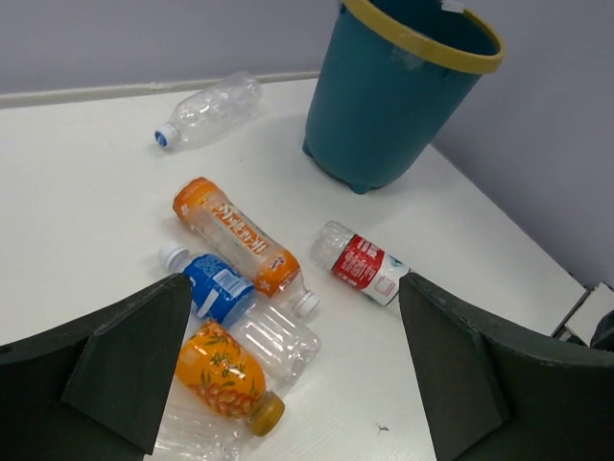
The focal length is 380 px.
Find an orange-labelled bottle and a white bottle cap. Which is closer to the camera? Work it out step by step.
Orange-labelled bottle: at (218, 370), depth ≈ 33.8 cm
White bottle cap: at (171, 250), depth ≈ 43.0 cm
Depths: 33.8 < 43.0
Closer: orange-labelled bottle
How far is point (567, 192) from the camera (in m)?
0.720
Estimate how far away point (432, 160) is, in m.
0.807
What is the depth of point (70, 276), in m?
0.407
